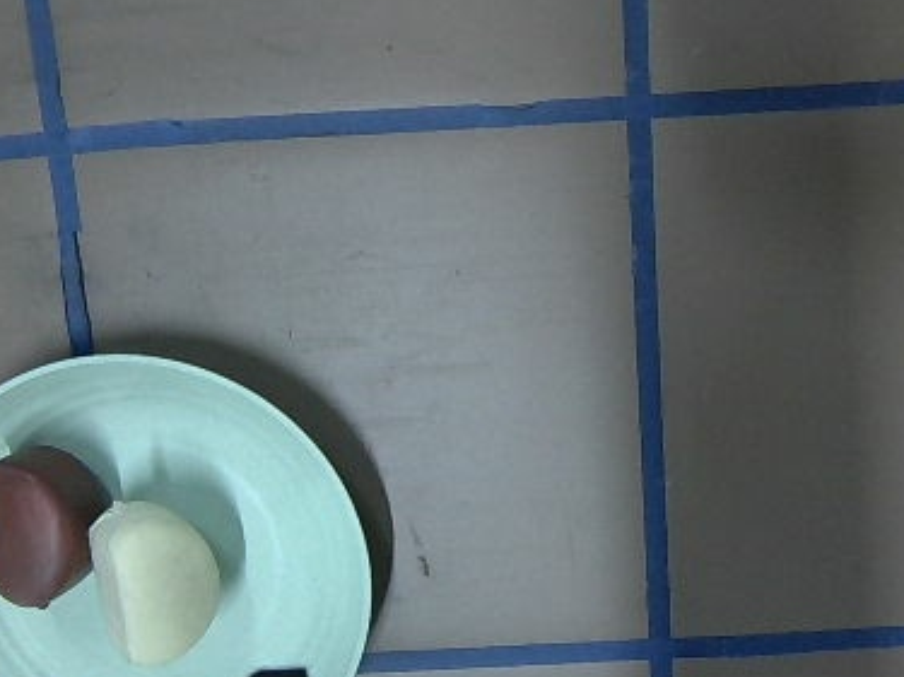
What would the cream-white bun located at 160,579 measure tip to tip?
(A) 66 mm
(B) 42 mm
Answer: (A) 66 mm
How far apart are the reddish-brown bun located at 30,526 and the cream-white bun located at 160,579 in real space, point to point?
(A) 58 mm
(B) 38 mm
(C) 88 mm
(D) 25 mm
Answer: (A) 58 mm
